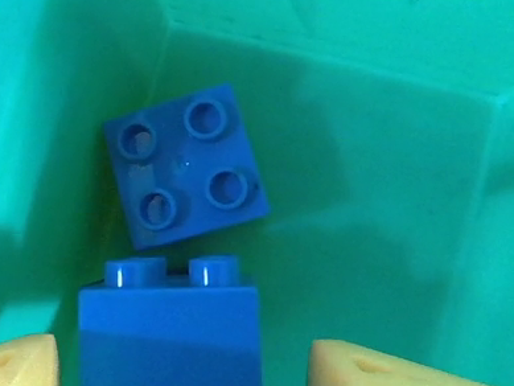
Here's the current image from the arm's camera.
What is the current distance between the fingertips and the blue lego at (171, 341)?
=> The blue lego at (171, 341) sits 0.008 metres from the gripper's fingertips.
